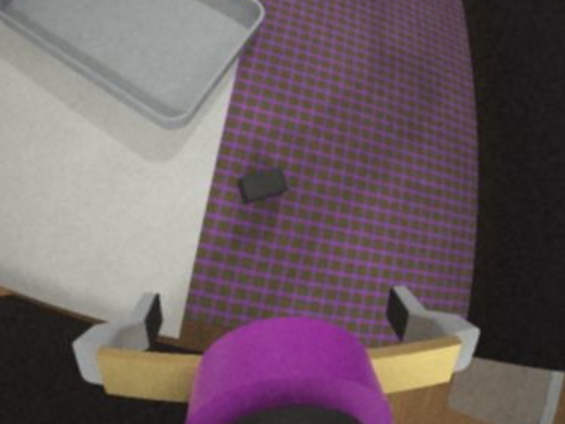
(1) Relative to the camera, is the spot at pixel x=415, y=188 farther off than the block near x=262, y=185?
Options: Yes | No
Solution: Yes
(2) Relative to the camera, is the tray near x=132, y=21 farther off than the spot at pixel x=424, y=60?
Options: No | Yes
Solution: No
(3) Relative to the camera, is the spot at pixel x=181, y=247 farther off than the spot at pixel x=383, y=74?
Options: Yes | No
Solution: No
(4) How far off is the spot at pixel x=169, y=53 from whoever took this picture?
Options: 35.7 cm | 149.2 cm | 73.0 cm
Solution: 35.7 cm
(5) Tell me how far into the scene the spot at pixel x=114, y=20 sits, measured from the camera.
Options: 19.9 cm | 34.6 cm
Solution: 34.6 cm
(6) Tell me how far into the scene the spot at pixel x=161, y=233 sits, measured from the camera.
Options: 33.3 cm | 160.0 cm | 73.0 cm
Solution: 33.3 cm
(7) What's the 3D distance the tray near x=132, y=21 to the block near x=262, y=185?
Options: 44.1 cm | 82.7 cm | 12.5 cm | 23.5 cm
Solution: 23.5 cm
